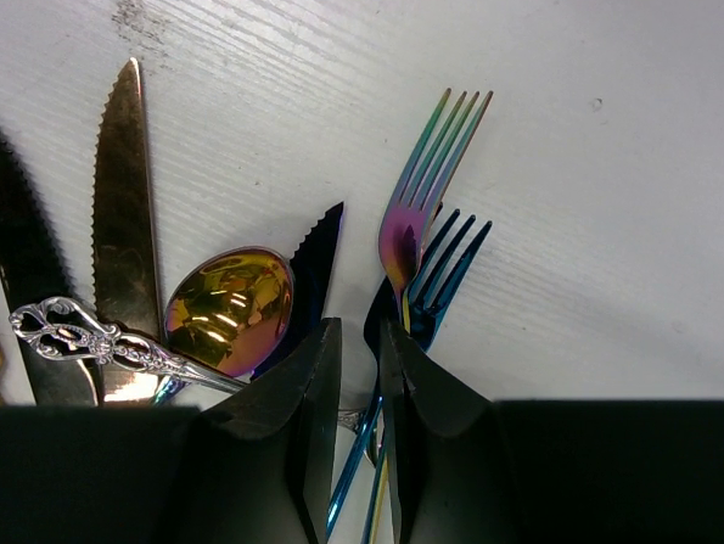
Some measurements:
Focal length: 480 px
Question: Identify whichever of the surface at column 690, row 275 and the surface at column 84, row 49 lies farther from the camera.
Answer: surface at column 690, row 275

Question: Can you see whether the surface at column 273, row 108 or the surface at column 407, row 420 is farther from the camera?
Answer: surface at column 273, row 108

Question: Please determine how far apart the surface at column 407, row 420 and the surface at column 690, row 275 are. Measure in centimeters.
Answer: 14.1

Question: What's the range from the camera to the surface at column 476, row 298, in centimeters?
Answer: 15.9

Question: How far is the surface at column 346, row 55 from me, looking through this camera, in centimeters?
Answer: 13.9

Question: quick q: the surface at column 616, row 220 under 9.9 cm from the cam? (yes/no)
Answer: No.

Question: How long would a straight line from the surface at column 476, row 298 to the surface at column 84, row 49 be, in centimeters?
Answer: 13.9

